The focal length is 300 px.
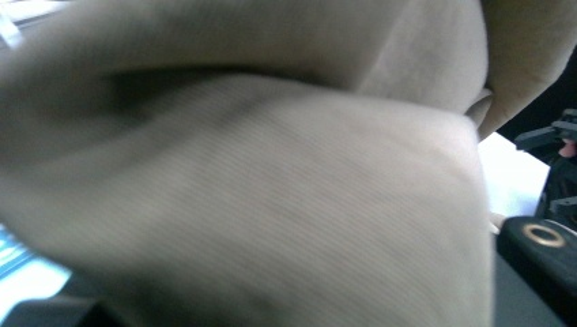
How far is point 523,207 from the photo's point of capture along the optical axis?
0.442 meters

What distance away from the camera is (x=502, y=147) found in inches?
20.18

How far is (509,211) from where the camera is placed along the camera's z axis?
1.416 feet

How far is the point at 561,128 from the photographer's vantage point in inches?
14.25

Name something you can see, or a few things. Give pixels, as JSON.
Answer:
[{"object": "tan cloth", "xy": [259, 184]}]

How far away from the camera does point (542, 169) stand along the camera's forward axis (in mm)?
499

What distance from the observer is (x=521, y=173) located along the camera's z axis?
485 millimetres
